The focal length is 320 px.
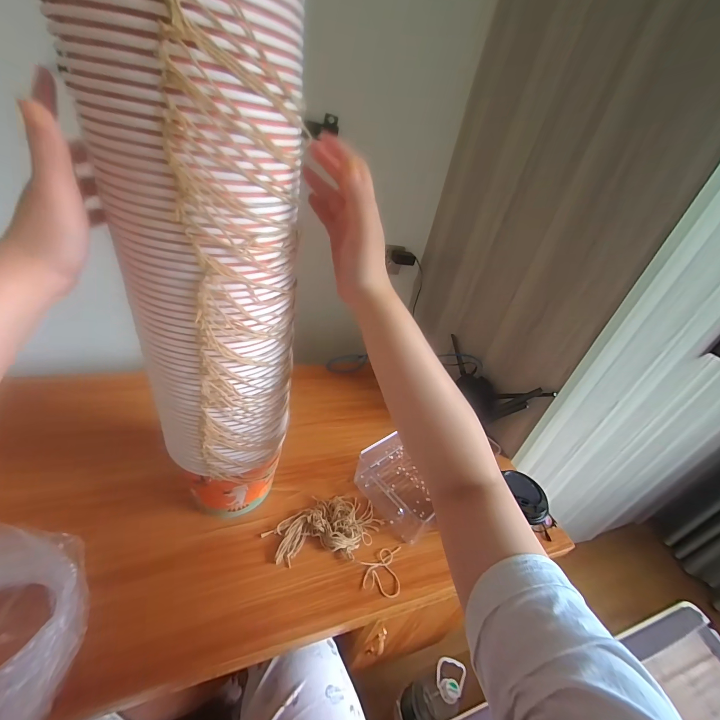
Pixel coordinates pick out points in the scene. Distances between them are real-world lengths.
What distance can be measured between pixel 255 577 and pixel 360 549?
155mm

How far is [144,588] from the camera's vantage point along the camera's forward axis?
1.478 ft

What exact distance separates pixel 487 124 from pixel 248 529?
0.951m

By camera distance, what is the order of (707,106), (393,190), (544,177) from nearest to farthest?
1. (707,106)
2. (544,177)
3. (393,190)

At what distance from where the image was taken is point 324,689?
0.515 metres

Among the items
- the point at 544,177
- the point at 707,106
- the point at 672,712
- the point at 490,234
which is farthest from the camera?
the point at 490,234

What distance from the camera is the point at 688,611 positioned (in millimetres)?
798

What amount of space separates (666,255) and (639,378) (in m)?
0.312

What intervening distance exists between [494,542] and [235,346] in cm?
31.5

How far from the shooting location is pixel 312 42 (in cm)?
63.9

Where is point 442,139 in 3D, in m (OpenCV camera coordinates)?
(0.198, -0.532, 0.782)

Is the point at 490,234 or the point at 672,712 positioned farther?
the point at 490,234

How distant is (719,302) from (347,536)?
2.573 ft

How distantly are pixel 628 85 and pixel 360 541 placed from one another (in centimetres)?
80.5

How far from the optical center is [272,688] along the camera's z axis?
1.684 ft

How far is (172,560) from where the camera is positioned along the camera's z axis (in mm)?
470

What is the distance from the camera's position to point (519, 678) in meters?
0.226

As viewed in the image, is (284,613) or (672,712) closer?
(672,712)

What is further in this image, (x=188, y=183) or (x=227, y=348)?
(x=227, y=348)

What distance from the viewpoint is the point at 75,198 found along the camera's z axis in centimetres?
22.8

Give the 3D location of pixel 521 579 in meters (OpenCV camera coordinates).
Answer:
(0.132, 0.179, 0.265)

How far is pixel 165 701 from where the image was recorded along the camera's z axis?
55.8cm

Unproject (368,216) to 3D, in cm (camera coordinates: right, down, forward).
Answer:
(0.8, -12.6, 28.6)
